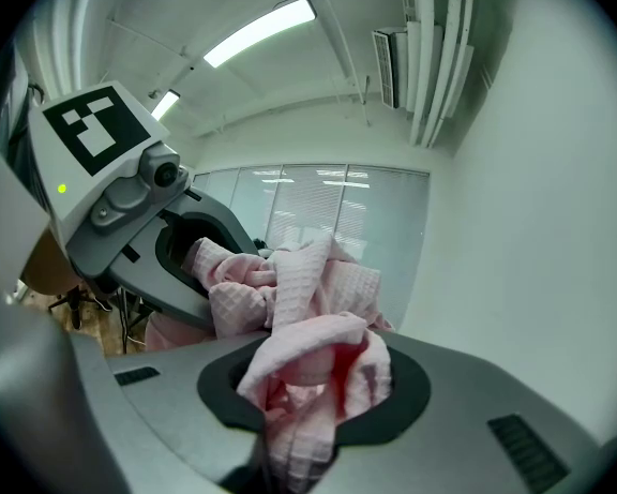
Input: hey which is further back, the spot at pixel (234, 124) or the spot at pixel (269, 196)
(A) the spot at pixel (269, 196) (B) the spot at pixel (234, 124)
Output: B
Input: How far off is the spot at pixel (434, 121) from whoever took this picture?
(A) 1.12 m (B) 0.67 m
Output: A
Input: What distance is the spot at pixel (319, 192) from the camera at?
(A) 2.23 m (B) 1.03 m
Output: A
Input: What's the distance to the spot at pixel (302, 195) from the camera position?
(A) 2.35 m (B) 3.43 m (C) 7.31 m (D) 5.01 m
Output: A
